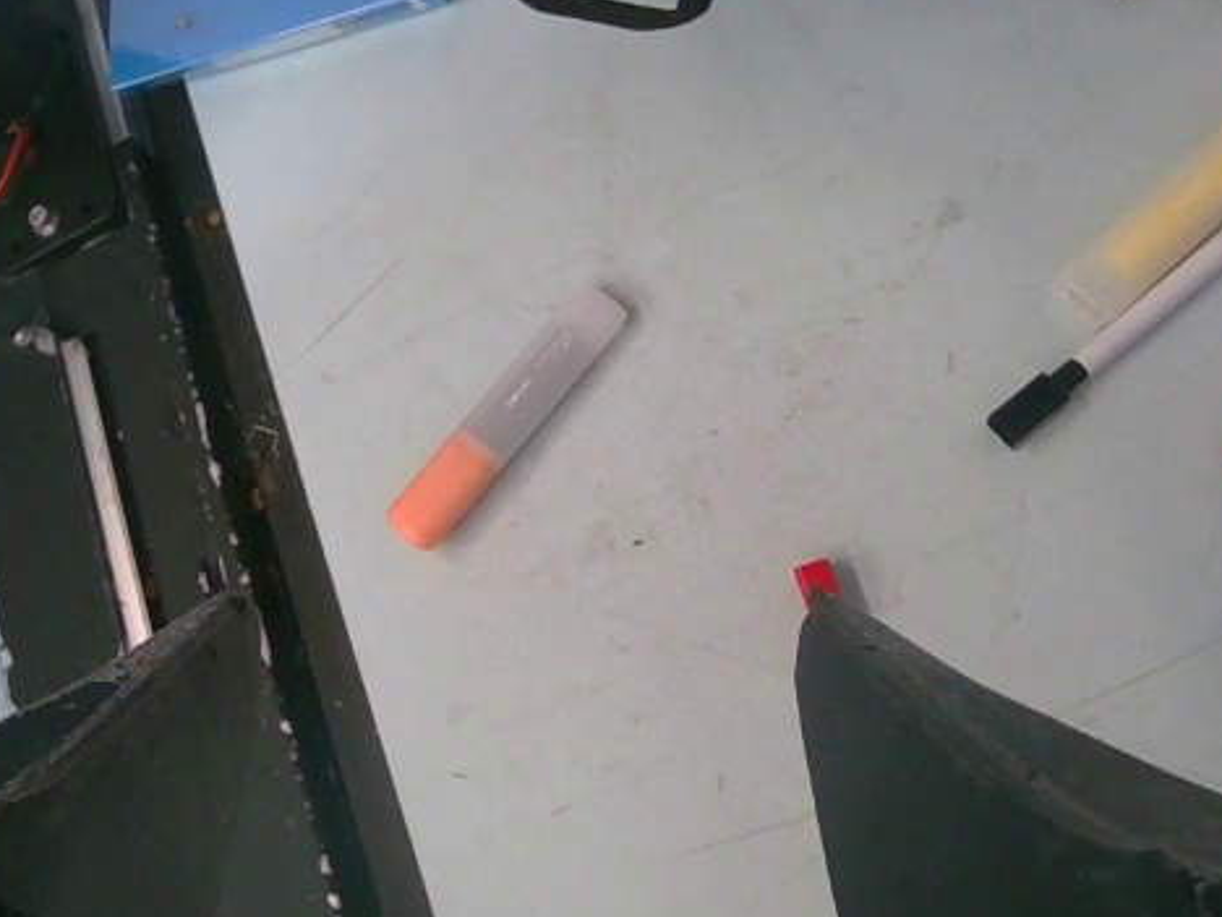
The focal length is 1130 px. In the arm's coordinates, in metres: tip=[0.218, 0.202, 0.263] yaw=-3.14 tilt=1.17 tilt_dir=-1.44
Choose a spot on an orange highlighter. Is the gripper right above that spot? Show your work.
Orange highlighter: pixel (580, 333)
Going straight down, the gripper lands at: (753, 722)
Gap right in the image ≈ -0.056 m
Gap up in the image ≈ 0.143 m
Image right, in the arm's axes = (cos(yaw), sin(yaw)) = (cos(-3.14), sin(-3.14)) = (-1.000, -0.002)
Image up, in the arm's axes = (-sin(yaw), cos(yaw)) = (0.002, -1.000)
Move = gap right × image right + gap up × image up = -0.056 × (-1.000, -0.002) + 0.143 × (0.002, -1.000) = (0.056, -0.143) m
Target = tip + move = (0.218, 0.202) + (0.056, -0.143) = (0.274, 0.059) m
Distance to move = √(0.056² + (-0.143)²) = 0.154 m
Lined up (within 0.02 m)? 0.154 ≥ 0.02, so no
